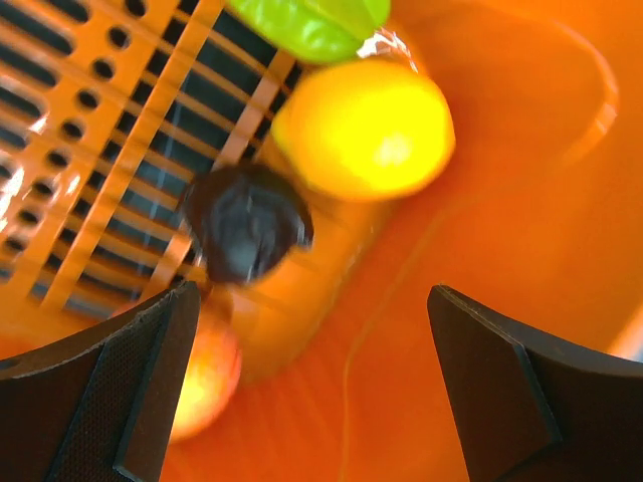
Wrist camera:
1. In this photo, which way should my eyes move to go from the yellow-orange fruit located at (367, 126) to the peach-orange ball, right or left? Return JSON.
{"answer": "left"}
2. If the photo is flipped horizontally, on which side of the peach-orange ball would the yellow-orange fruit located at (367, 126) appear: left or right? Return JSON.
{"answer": "left"}
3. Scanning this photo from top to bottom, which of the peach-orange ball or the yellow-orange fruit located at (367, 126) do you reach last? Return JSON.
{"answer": "the peach-orange ball"}
